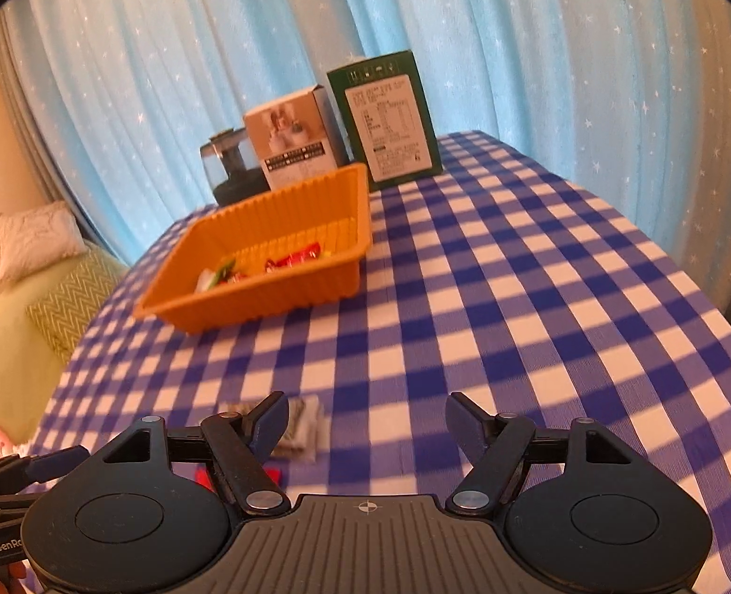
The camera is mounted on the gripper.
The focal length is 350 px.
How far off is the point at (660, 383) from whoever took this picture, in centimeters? Approximately 17.1 cm
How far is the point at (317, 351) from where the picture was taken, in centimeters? Approximately 29.9 cm
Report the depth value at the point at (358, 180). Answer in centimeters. Approximately 40.1 cm
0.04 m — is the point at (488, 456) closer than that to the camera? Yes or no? No
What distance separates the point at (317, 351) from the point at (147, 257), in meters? Approximately 0.583 m
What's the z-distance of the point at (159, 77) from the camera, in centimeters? Approximately 77.0 cm
